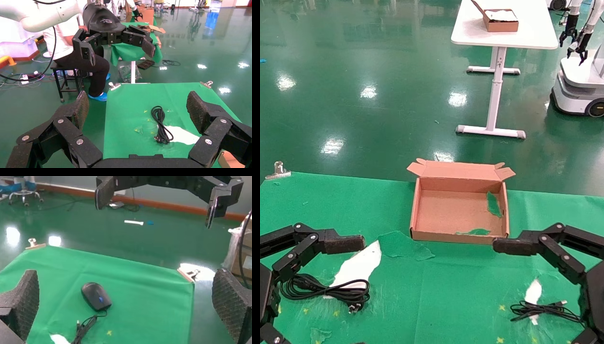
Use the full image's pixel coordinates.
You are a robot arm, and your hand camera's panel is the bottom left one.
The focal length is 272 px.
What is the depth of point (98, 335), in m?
0.657
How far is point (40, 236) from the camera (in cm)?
290.1
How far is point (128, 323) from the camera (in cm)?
69.8
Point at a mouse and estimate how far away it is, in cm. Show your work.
Pixel: (96, 295)
Edge pixels: (87, 302), (105, 289)
Size in pixels = √((105 − 87)² + (302 − 289)²) = 22 px
Real size ≈ 6.2 cm
Distance from the camera = focal length × real size ÷ size in pixels = 272 × 6.2 ÷ 22 = 76.7 cm
